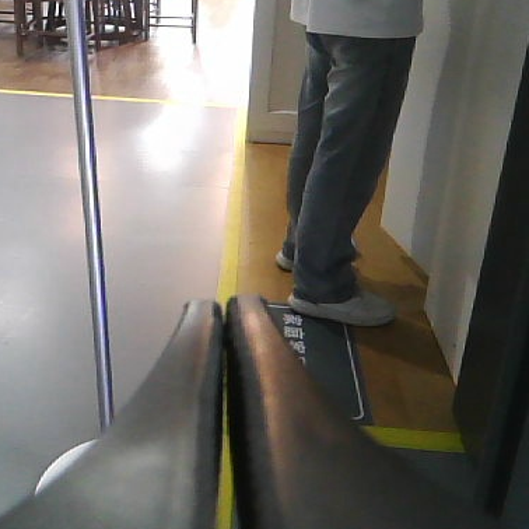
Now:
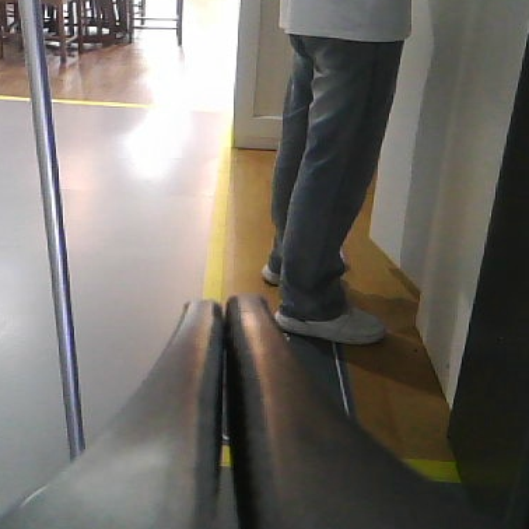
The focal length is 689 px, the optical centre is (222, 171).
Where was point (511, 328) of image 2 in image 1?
[512, 303]
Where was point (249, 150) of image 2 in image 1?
[263, 144]
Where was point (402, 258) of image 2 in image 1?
[412, 246]
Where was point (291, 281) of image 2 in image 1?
[304, 266]
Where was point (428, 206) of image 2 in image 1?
[437, 195]
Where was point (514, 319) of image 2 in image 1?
[515, 295]
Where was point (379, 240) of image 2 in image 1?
[390, 228]
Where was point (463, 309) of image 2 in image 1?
[469, 292]
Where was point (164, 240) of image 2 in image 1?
[181, 228]
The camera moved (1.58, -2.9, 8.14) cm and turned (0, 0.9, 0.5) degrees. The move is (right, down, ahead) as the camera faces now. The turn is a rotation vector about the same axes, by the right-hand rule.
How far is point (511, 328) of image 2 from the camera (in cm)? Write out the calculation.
Match in image 1: (512, 303)
Lens distortion: small
Without the rotation = (512, 303) rotated by (0, -0.9, -0.5) degrees = (500, 300)
Parallax in y = 300 - 328 = -28 px
Pixels from centre = 300 - 171 = 129 px
Depth = (focal length * move down - pixels from centre * move ahead) / parallax = (689 * (-2.9) - 129 * 8.14) / (-28) = (-1998.1 - 1050.06) / (-28) = -3048.16 / (-28) = 108.9 cm
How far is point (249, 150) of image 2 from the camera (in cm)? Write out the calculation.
Match in image 1: (263, 144)
Lens distortion: small
Without the rotation = (263, 144) rotated by (0, -0.9, -0.5) degrees = (252, 144)
Parallax in y = 144 - 150 = -6 px, too small to triangulate
Depth by eye ≈ 299.6 cm
